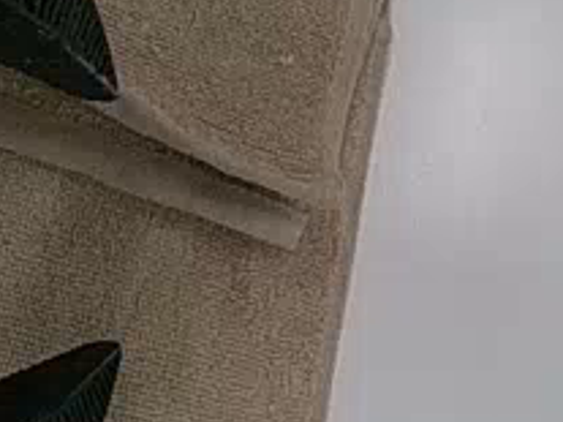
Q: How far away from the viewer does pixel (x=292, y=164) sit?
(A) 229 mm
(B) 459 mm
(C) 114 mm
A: (A) 229 mm
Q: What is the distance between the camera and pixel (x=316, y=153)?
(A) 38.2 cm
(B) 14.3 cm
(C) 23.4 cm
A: (C) 23.4 cm
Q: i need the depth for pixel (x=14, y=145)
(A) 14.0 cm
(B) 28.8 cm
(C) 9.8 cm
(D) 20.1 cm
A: (D) 20.1 cm
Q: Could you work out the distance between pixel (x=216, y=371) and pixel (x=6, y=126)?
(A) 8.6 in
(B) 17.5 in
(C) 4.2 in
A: (C) 4.2 in
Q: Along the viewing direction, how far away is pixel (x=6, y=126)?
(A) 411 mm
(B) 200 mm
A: (B) 200 mm
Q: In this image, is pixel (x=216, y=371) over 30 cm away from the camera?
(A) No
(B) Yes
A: (A) No
